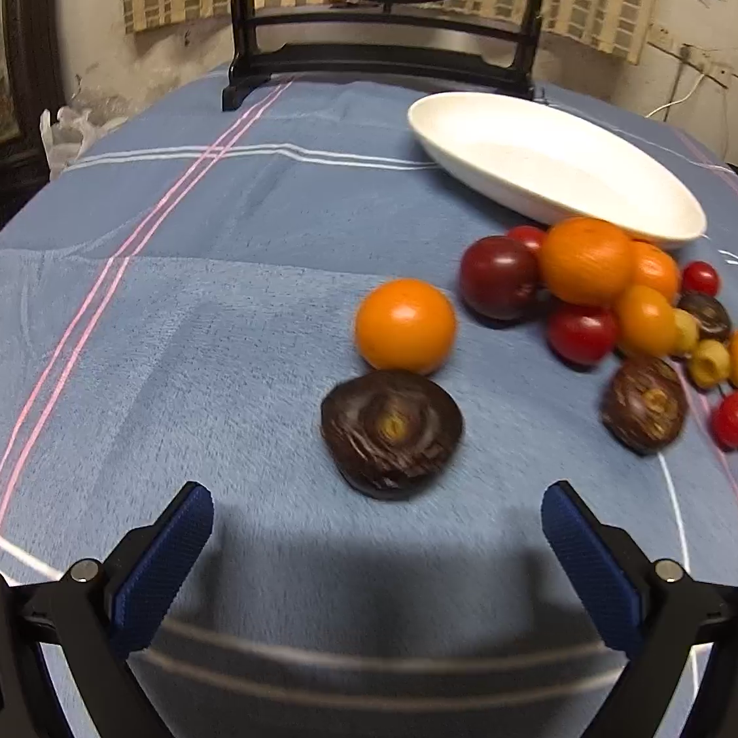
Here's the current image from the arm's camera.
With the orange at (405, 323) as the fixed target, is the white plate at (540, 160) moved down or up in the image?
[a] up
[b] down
b
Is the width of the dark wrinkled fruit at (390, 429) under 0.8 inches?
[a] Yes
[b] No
b
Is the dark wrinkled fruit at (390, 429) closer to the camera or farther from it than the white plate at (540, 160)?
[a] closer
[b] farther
a
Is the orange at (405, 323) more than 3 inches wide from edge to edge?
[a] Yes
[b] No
b
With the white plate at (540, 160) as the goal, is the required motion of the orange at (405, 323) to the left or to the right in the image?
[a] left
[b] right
b
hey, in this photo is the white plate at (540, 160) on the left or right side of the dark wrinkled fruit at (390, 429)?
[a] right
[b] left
a
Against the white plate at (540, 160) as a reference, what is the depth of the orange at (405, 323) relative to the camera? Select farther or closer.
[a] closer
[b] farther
a
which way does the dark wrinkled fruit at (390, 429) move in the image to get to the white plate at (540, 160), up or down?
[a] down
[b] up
b
